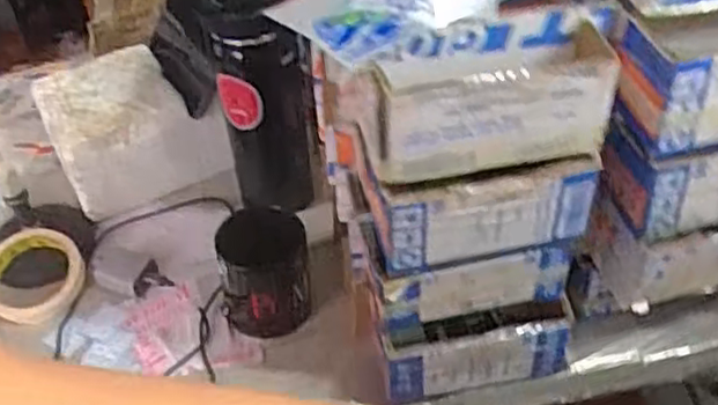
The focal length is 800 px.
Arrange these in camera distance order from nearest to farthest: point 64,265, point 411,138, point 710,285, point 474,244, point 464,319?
point 411,138, point 474,244, point 710,285, point 464,319, point 64,265

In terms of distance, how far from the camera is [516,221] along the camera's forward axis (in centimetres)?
55.9

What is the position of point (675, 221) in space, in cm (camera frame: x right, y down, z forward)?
(23.1, 1.4, 58.4)

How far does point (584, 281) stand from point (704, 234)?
130 millimetres

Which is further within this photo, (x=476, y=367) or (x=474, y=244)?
(x=476, y=367)

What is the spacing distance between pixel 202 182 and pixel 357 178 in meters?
0.29

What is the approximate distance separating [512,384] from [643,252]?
17.3 cm

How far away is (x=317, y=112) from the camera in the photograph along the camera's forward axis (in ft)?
2.62

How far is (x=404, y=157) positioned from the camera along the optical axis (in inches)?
19.61

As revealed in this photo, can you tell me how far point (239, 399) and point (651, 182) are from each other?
375mm

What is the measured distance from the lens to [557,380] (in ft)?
2.31

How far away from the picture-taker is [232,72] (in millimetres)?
755

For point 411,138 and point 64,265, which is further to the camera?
point 64,265

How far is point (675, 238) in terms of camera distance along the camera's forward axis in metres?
0.59

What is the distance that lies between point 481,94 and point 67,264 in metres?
0.52

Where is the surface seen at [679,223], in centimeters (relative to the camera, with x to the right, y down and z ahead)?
(23.5, 1.6, 58.6)

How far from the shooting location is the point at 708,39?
0.57 metres

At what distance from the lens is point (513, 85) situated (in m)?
0.48

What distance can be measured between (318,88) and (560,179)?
301 mm

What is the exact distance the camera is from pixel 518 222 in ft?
1.84

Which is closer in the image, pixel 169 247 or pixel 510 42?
pixel 510 42

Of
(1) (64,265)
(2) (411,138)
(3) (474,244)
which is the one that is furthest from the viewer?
(1) (64,265)

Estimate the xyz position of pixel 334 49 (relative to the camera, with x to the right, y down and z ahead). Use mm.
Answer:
(-15, -95, 490)
